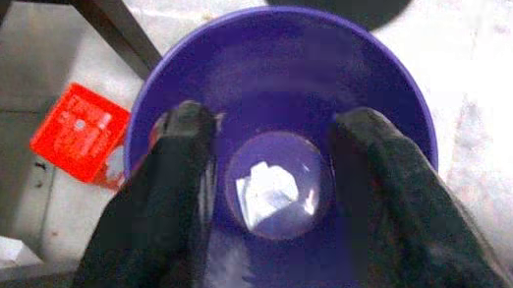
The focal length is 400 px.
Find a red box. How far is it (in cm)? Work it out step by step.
Pixel: (81, 134)
Edge pixels: (69, 173), (113, 103)
Size in the image = sqrt((113 - 69)^2 + (173 - 103)^2) = 83 px
Actual size: about 11.5 cm
Depth = focal length * actual size / size in the image = 400 * 11.5 / 83 = 55.4 cm
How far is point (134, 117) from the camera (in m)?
0.355
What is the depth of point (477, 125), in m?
0.618
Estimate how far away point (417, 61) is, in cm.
65.3
